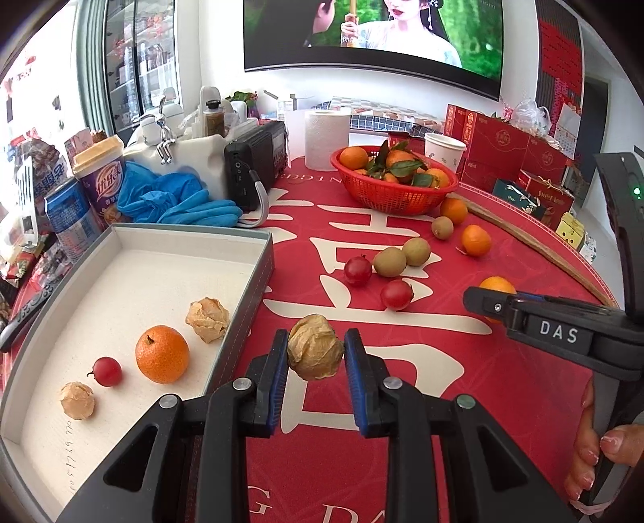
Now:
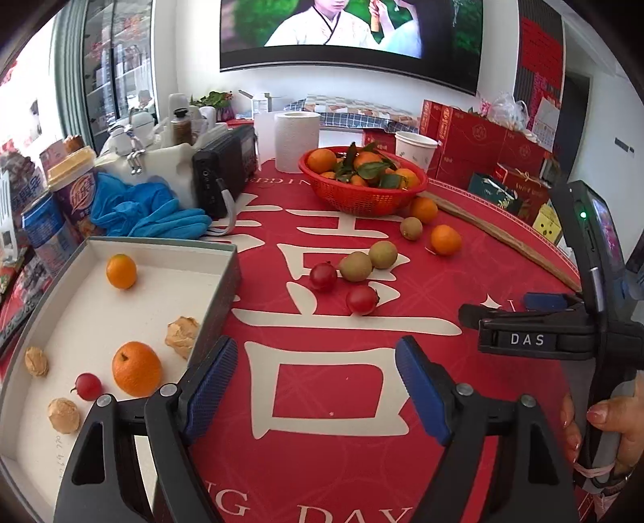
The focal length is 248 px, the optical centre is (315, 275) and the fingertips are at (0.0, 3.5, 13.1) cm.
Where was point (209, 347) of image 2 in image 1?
[242, 334]
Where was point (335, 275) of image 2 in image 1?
[369, 270]
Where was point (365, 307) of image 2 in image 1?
[399, 302]
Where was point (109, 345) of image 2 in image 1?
[131, 329]
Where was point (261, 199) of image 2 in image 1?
[292, 194]
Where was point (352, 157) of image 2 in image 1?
[384, 155]
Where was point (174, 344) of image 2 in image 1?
[193, 323]
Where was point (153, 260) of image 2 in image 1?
[183, 248]
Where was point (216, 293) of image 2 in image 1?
[250, 281]
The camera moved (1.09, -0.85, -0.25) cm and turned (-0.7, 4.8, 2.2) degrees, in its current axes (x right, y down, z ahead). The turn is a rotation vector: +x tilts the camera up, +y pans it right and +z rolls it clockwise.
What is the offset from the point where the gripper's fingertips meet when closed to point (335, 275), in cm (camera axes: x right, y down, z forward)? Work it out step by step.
In image 1: (369, 270)
Lens distortion: too large to triangulate
Estimated depth ≈ 20.1 cm
Right of the camera = (x - centre x) · depth / focal length = (335 - 315) · 20.1 / 248 = 1.6 cm
Down from the camera = (y - centre y) · depth / focal length = (275 - 275) · 20.1 / 248 = 0.0 cm
Offset = (right, down, depth) - fingertips = (1.6, 0.0, 20.1) - (0.0, 3.5, 13.1) = (1.6, -3.5, 7.0) cm
Between the fingers? no
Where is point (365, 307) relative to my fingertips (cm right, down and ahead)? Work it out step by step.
In image 1: (399, 302)
Lens distortion: too large to triangulate
Estimated depth ≈ 18.0 cm
Right of the camera = (x - centre x) · depth / focal length = (365 - 315) · 18.0 / 248 = 3.6 cm
Down from the camera = (y - centre y) · depth / focal length = (307 - 275) · 18.0 / 248 = 2.3 cm
Offset = (right, down, depth) - fingertips = (3.6, 2.3, 18.0) - (0.0, 3.5, 13.1) = (3.6, -1.2, 4.9) cm
Between the fingers? no
